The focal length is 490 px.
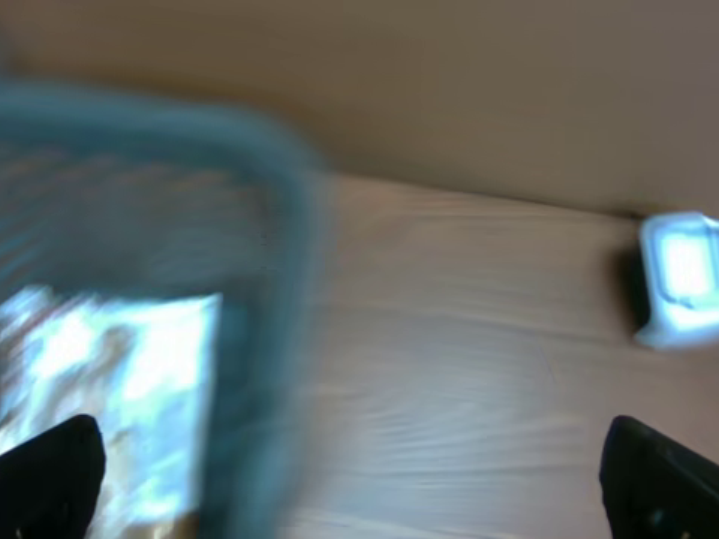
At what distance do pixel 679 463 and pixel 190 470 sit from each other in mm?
420

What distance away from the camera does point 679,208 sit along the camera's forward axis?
601mm

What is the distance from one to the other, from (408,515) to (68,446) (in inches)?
17.65

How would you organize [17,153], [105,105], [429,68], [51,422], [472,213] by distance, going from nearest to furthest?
1. [105,105]
2. [17,153]
3. [51,422]
4. [429,68]
5. [472,213]

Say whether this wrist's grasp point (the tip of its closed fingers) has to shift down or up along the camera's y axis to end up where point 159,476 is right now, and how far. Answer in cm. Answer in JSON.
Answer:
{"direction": "down", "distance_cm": 14.4}

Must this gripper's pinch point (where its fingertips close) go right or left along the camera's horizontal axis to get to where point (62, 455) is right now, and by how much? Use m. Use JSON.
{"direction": "left", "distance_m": 0.046}

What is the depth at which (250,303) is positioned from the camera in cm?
48.3

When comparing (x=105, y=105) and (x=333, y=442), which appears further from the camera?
(x=333, y=442)

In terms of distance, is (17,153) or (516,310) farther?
(516,310)

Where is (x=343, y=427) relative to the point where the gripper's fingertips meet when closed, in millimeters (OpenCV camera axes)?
(-13, 126, 397)

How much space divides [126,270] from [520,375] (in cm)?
42.0

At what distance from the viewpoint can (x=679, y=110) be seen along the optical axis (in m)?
0.464

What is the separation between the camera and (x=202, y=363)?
1.492 feet

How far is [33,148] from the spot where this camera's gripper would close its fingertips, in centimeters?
30.7

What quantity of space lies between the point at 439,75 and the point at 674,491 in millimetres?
456

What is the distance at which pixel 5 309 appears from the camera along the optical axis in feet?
1.324

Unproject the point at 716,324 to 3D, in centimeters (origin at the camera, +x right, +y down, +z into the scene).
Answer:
(37.4, 5.7, 51.6)

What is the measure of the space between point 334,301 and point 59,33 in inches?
16.03

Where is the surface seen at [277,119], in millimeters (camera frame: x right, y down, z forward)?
(-96, -176, 565)

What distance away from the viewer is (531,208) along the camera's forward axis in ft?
2.035

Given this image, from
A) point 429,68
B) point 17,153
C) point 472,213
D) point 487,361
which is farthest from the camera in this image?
point 472,213

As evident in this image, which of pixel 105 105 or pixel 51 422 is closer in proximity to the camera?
pixel 105 105

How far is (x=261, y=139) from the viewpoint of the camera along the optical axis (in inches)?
10.83

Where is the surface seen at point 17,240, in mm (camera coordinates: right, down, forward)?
(-278, -24, 384)

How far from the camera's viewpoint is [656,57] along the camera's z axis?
0.418 metres

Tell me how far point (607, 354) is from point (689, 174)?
21.8 cm

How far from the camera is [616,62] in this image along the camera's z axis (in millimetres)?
429
